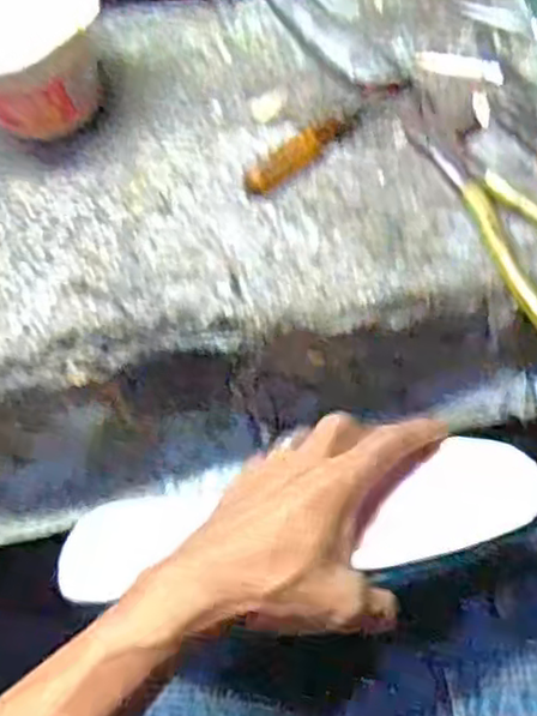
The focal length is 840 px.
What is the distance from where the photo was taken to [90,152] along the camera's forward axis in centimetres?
56.8

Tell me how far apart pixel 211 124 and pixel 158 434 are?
213mm

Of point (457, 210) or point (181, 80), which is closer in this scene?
point (457, 210)

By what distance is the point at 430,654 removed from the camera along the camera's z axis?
524mm

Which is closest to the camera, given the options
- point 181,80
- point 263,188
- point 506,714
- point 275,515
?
point 275,515

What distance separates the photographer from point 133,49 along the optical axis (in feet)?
2.024

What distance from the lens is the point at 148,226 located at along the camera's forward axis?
53.7 centimetres

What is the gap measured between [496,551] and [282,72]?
35.9 centimetres

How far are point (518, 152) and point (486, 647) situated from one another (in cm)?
31.0

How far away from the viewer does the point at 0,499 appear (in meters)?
0.588

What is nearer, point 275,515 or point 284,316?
point 275,515

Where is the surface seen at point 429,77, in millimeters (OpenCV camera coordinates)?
(112, -194, 567)

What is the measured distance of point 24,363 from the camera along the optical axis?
0.507 meters

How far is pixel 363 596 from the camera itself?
0.415 m

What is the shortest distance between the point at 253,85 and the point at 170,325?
19.6 centimetres

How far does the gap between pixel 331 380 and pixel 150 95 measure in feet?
0.782

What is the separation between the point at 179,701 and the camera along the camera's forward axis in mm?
526

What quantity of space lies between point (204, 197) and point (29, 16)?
14.7 cm

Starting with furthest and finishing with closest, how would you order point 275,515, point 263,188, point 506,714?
point 263,188 → point 506,714 → point 275,515

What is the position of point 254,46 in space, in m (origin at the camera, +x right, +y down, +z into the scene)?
(-0.010, -0.227, 0.604)

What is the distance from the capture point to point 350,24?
594 mm

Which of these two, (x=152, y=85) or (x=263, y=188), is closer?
(x=263, y=188)

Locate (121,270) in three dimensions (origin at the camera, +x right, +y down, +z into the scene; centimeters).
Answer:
(-9.0, -5.4, 52.3)
